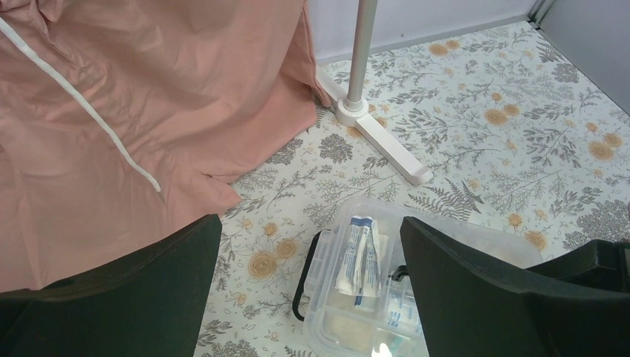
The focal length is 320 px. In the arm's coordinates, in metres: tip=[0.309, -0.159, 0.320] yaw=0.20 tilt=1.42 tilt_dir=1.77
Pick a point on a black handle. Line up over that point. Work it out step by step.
Black handle: at (294, 305)
Where the gripper would land: (310, 301)
Offset right in the picture: about -0.020 m
Offset up in the picture: about 0.019 m
Picture right, in the arm's axes = (cos(yaw), sin(yaw)) = (cos(0.20), sin(0.20)) = (0.980, 0.199)
Picture up, in the arm's axes = (-sin(yaw), cos(yaw)) = (-0.199, 0.980)
Move = offset right * picture right + offset up * picture up = -0.020 * (0.980, 0.199) + 0.019 * (-0.199, 0.980) = (-0.023, 0.015) m
Goal = tip + move = (0.309, -0.159) + (-0.023, 0.015) = (0.286, -0.144) m
Distance to move = sqrt((-0.023)^2 + 0.015^2) = 0.027 m
Lined up already (within 0.02 m)? 0.027 >= 0.02, so no
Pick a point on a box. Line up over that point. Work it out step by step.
Box: at (346, 331)
Where the gripper would land: (310, 301)
Offset right in the picture: about 0.034 m
Offset up in the picture: about -0.025 m
Picture right, in the arm's axes = (cos(yaw), sin(yaw)) = (cos(0.20), sin(0.20)) = (0.980, 0.199)
Picture up, in the arm's axes = (-sin(yaw), cos(yaw)) = (-0.199, 0.980)
Move = offset right * picture right + offset up * picture up = 0.034 * (0.980, 0.199) + (-0.025) * (-0.199, 0.980) = (0.038, -0.018) m
Goal = tip + move = (0.309, -0.159) + (0.038, -0.018) = (0.347, -0.177) m
Distance to move = sqrt(0.038^2 + (-0.018)^2) = 0.042 m
Lined up already (within 0.02 m)? 0.042 >= 0.02, so no
